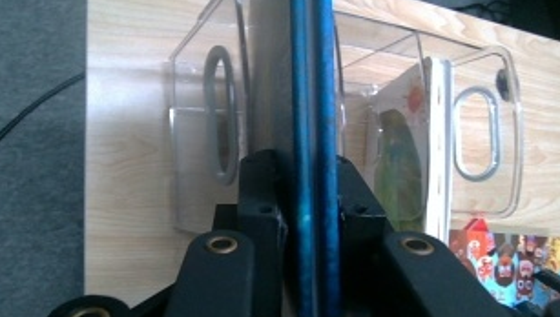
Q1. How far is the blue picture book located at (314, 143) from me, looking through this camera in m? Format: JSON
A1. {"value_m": 0.079}

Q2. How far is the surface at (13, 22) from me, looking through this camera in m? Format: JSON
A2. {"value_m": 0.835}

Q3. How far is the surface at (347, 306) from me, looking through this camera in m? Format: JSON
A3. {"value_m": 0.082}

